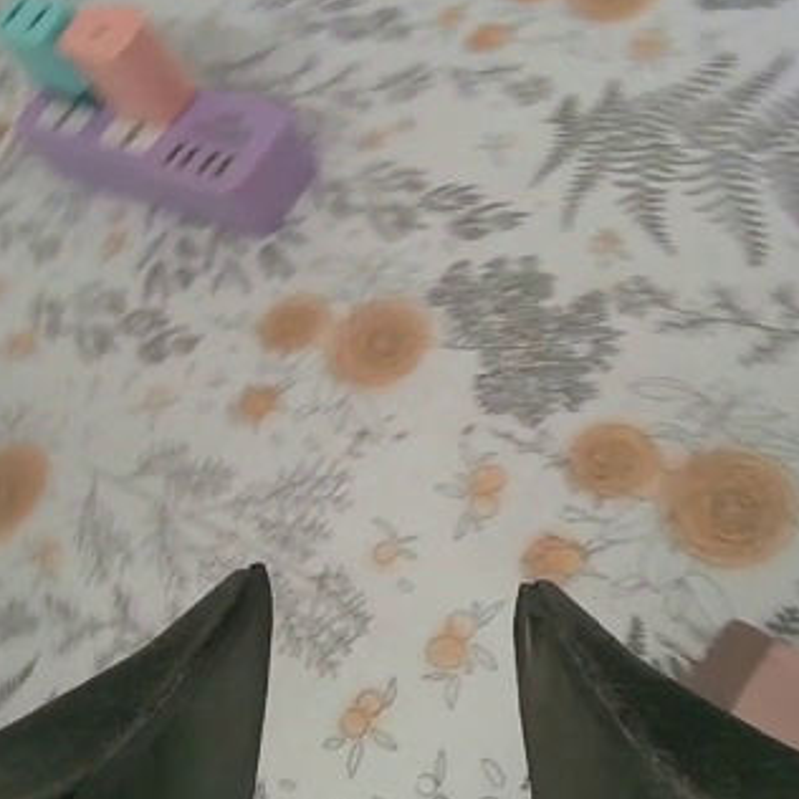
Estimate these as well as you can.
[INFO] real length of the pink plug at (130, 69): 5.9 centimetres.
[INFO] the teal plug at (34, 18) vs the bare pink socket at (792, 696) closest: The bare pink socket.
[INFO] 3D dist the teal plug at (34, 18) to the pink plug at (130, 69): 6.2 centimetres.
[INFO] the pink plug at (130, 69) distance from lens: 41.6 centimetres.
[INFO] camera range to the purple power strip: 41.6 centimetres.
